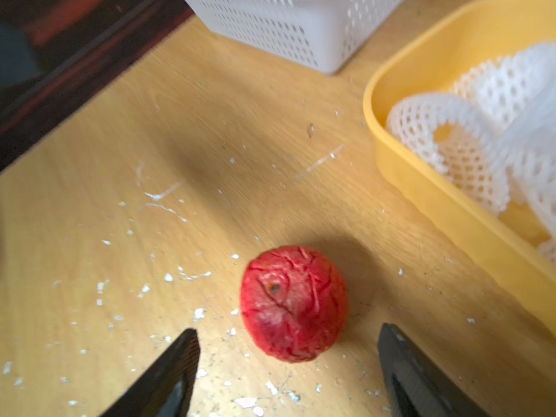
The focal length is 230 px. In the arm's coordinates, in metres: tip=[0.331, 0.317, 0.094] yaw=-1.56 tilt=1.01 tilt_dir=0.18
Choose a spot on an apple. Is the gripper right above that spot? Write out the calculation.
Apple: at (293, 307)
Spot straight below the gripper: (301, 341)
Offset right in the picture ≈ -0.003 m
Offset up in the picture ≈ 0.014 m
Picture right, in the arm's axes = (cos(yaw), sin(yaw)) = (cos(-1.56), sin(-1.56)) = (0.011, -1.000)
Picture up, in the arm's axes = (-sin(yaw), cos(yaw)) = (1.000, 0.011)
Move = offset right * picture right + offset up * picture up = -0.003 * (0.011, -1.000) + 0.014 * (1.000, 0.011) = (0.014, 0.003) m
New position = tip + move = (0.331, 0.317) + (0.014, 0.003) = (0.345, 0.320) m
Distance to move = sqrt(0.014^2 + 0.003^2) = 0.014 m
Lined up (within 0.02 m)? 0.014 < 0.02, so yes
